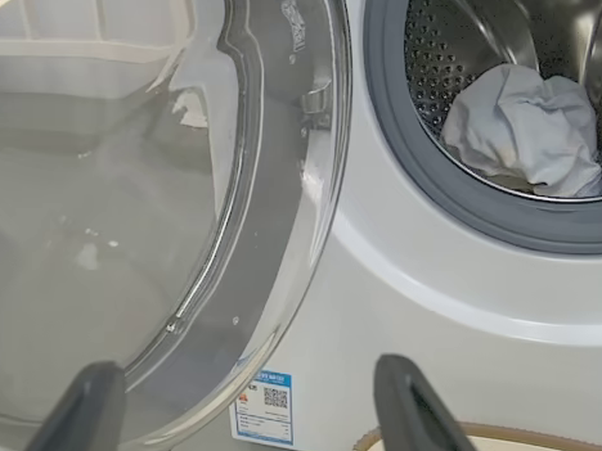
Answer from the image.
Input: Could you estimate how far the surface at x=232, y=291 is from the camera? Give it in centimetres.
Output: 35.0 centimeters.
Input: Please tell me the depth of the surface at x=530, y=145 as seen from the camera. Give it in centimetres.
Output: 56.3 centimeters.
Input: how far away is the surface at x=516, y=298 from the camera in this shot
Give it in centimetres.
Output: 52.5 centimeters.
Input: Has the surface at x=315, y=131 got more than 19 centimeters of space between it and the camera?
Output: Yes.
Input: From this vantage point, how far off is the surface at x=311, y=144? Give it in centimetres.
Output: 32.8 centimeters.
